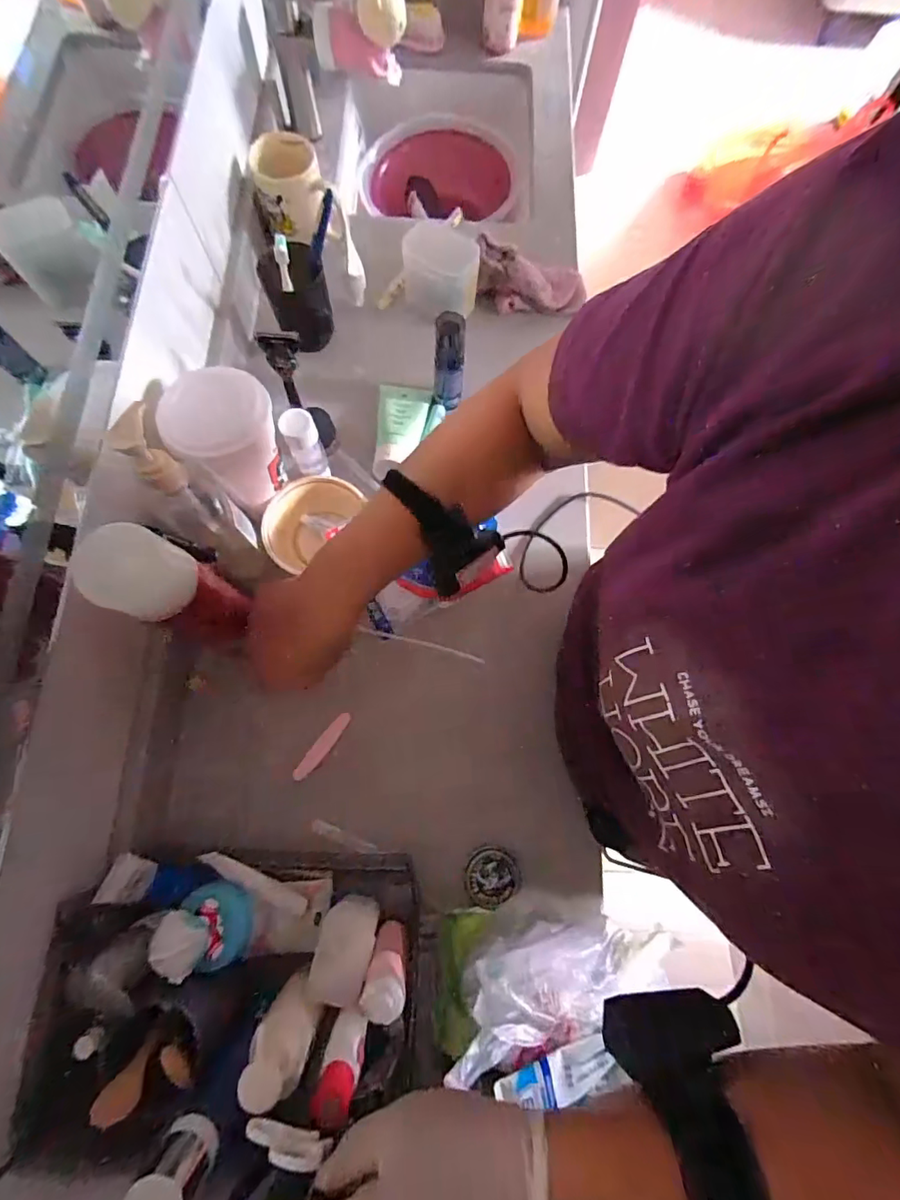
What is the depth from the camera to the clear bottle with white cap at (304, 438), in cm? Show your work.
Edge pixels: (288, 408), (314, 476)
Real span across the view ≈ 7.5 cm
Span in the image = √((314 − 288)² + (476 − 408)²) = 73 px
Focal length ≈ 510 px
Distance from the camera = focal length × real span ÷ span in the image = 510 × 7.5 ÷ 73 = 52.4 cm
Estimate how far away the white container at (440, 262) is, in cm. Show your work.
Edge pixels: (434, 219), (434, 318)
Real span across the view ≈ 12.0 cm
Span in the image = 318 − 219 = 99 px
Distance from the camera = focal length × real span ÷ span in the image = 510 × 12.0 ÷ 99 = 61.8 cm
